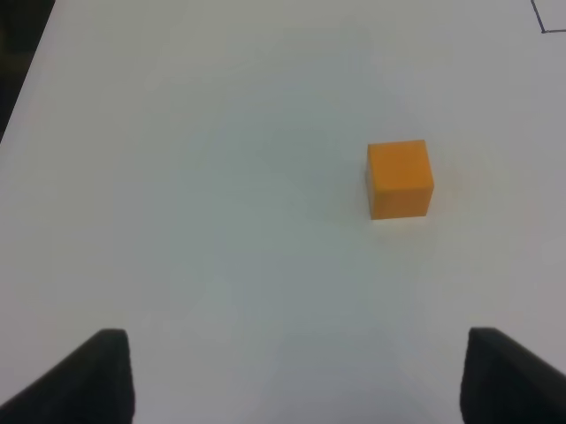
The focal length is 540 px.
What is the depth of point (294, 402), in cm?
33.5
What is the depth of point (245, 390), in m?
0.34
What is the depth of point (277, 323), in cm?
36.2
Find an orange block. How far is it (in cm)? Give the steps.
Location: (400, 180)
Endpoints: (396, 143), (403, 216)
Size in the image = √((403 - 396)² + (216 - 143)²) = 73 px
True size ≈ 5.3 cm
Depth = focal length × true size / size in the image = 540 × 5.3 / 73 = 39.2 cm
